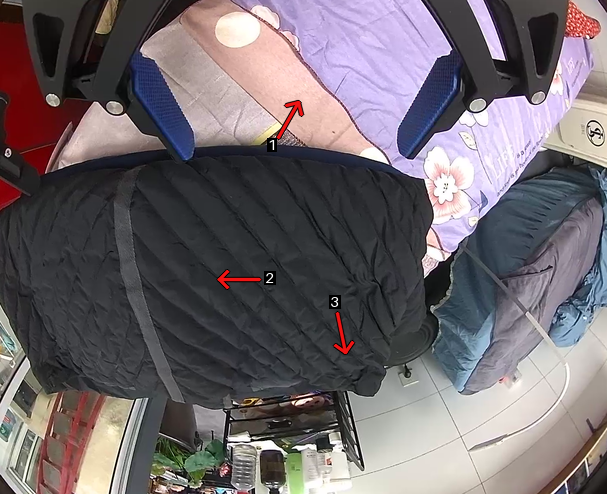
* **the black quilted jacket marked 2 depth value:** 20 cm
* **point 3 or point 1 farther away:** Point 1
